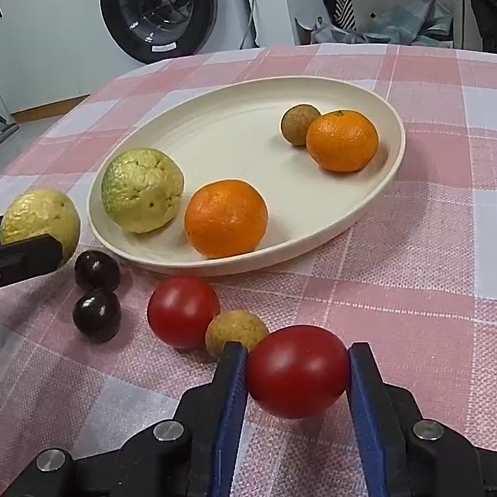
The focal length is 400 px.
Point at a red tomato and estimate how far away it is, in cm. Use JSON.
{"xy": [296, 373], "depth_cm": 10.5}
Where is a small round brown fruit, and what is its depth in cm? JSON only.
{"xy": [300, 116], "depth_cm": 23.7}
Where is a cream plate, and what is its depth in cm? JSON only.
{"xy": [224, 134], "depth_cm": 27.9}
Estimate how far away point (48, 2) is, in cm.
121.4
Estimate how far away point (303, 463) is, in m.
0.126
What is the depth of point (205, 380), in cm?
15.6
